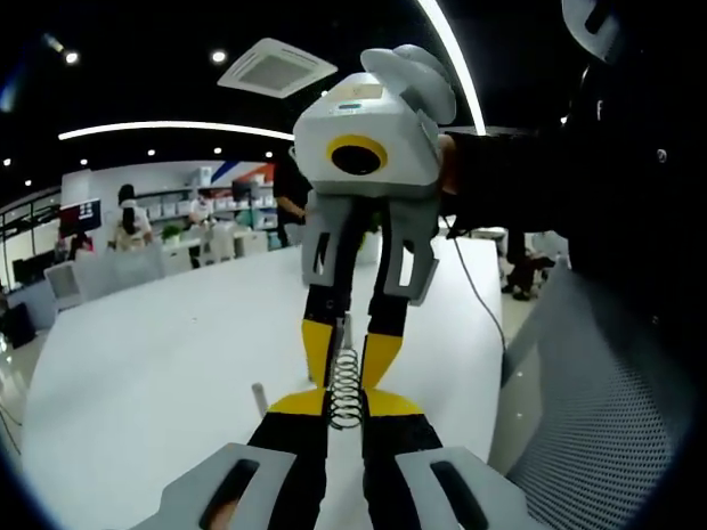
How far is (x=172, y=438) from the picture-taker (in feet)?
0.50

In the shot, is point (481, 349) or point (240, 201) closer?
point (481, 349)

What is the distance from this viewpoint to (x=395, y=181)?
12.0 cm

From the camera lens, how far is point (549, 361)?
0.20m

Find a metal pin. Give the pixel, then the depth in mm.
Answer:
[260, 396], 195 mm

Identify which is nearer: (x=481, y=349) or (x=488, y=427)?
(x=488, y=427)

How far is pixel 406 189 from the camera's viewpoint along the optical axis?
13.1cm

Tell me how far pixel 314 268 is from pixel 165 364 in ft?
1.16

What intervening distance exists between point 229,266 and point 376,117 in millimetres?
1152

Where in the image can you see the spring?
[346, 389]

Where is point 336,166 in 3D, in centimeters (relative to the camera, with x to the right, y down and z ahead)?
(-0.8, -4.8, 11.0)

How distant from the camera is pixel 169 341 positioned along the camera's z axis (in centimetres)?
35.5

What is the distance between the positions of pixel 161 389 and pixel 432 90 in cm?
42.2

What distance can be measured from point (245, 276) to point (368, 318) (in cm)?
58.2

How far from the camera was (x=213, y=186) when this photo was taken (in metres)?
4.04

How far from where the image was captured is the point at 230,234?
8.862ft

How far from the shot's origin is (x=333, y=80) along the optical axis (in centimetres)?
265.3

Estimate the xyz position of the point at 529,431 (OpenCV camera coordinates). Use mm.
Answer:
(185, 168, 153)

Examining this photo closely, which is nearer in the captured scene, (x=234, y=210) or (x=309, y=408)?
(x=309, y=408)
